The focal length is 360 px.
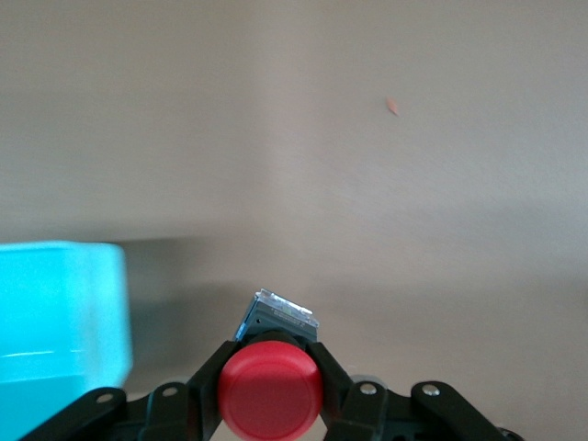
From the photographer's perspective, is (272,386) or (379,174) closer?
(272,386)

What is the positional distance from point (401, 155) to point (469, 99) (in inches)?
2.72

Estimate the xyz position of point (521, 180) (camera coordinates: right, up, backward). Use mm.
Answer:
(175, 34, -275)

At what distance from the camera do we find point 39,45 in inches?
9.31

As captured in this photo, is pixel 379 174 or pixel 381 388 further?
pixel 379 174

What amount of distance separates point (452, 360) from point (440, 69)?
223mm

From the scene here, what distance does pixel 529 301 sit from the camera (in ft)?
0.92

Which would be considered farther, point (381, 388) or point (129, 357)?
point (129, 357)

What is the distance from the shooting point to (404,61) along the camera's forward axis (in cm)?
26.1

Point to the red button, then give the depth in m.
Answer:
(268,390), 0.125 m

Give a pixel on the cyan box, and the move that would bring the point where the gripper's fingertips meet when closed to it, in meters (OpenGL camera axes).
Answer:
(54, 312), offset (-0.157, 0.001, -0.079)

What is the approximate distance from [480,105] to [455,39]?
53 millimetres

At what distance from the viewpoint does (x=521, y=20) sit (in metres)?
0.27

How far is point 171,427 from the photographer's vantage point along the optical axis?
90mm

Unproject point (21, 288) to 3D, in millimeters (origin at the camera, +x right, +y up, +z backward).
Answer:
(-188, -43, -241)

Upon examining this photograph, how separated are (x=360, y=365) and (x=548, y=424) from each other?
0.17 metres

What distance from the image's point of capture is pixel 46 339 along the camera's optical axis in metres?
0.24

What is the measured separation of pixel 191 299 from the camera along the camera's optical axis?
0.26 metres

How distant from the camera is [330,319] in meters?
0.27
